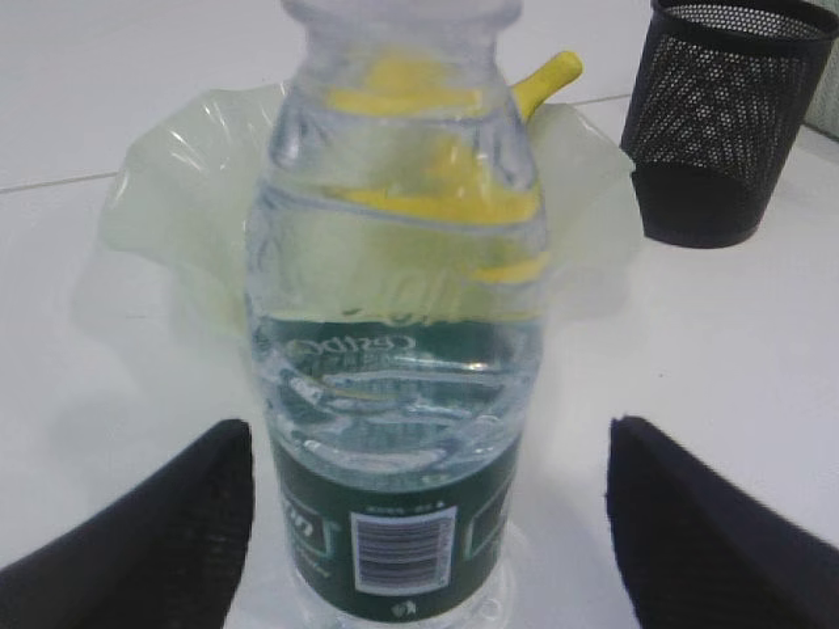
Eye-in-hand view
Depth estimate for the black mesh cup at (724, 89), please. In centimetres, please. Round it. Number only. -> 28
